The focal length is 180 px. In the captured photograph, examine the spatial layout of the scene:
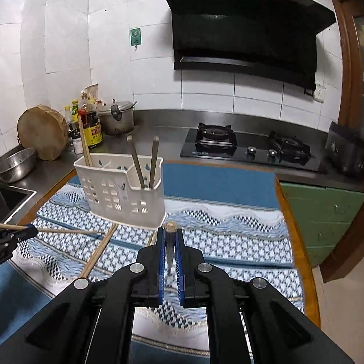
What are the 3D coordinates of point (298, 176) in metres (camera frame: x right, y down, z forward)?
(0.505, -0.029, 0.647)

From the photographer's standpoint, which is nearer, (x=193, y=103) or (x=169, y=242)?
(x=169, y=242)

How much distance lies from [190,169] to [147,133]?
1.885 ft

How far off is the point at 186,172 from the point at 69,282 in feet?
1.449

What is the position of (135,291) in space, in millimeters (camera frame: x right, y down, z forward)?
(-18, 45, 61)

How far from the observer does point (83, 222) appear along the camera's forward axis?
376mm

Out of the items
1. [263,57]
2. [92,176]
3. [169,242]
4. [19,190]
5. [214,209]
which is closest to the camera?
[169,242]

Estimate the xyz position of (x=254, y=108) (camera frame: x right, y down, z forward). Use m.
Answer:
(0.467, -0.466, 1.007)

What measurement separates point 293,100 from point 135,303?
1.286 m

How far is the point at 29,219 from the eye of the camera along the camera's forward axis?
0.375 meters

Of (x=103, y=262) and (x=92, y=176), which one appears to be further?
(x=92, y=176)

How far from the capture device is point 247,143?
908 mm

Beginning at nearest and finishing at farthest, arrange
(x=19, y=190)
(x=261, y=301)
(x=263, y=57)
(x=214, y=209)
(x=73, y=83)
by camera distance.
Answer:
1. (x=261, y=301)
2. (x=214, y=209)
3. (x=19, y=190)
4. (x=263, y=57)
5. (x=73, y=83)

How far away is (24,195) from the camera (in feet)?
1.626

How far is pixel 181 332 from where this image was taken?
0.642ft

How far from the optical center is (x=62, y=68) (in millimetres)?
720

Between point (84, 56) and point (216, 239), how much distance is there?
52.70 inches

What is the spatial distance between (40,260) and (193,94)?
111.7 centimetres

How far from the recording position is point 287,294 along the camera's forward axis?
0.232 metres

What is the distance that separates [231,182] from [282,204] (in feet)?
0.548

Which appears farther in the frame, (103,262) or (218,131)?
(218,131)

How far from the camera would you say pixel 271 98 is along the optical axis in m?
0.947

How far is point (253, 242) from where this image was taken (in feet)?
1.103
